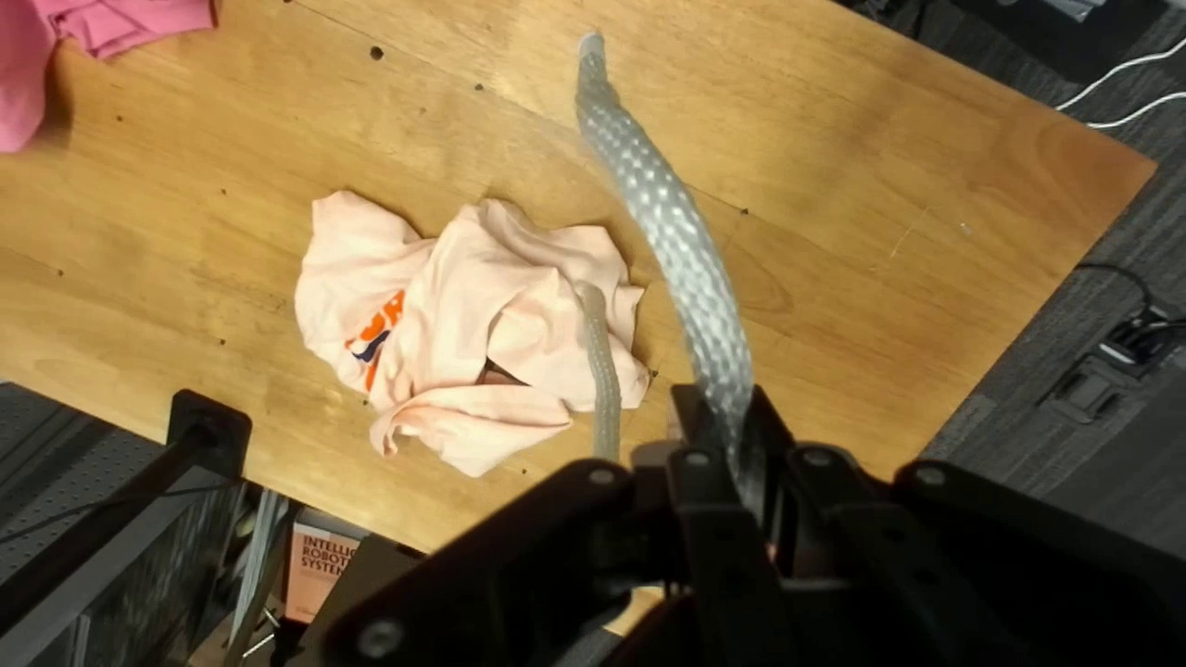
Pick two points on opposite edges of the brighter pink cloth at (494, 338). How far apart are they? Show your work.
Actual size ~ 27.1 cm
Endpoints: (300, 328), (630, 346)
Apparent size = sqrt((630 - 300)**2 + (346 - 328)**2) = 330 px
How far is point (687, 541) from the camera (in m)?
0.096
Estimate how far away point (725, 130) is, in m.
0.479
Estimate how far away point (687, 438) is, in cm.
14.0
